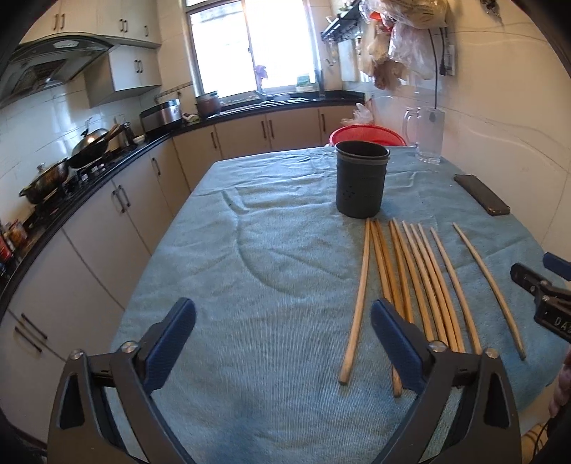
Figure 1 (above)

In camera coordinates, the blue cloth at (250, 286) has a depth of 24.5 cm.
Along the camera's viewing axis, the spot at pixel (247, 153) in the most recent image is 150.7 cm out.
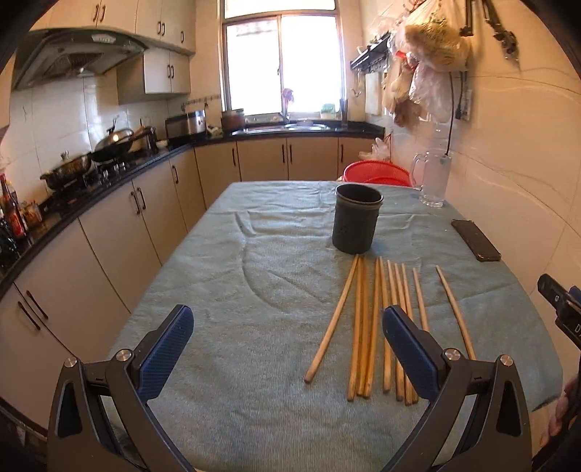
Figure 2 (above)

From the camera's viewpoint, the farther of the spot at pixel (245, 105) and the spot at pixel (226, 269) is the spot at pixel (245, 105).
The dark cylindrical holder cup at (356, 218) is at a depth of 34.0 cm.
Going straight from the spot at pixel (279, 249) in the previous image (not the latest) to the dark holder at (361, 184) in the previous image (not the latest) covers 14.4 cm.
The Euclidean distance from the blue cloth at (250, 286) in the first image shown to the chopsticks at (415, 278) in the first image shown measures 19.0 cm.
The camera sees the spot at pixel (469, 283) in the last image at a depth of 29.1 cm.
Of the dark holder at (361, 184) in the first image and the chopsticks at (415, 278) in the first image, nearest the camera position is the chopsticks.
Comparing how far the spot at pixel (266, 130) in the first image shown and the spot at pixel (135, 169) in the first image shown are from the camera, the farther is the spot at pixel (266, 130) in the first image shown.
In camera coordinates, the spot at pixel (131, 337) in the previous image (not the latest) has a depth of 19.1 cm.
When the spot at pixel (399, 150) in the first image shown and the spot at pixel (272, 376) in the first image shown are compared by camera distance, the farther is the spot at pixel (399, 150) in the first image shown.
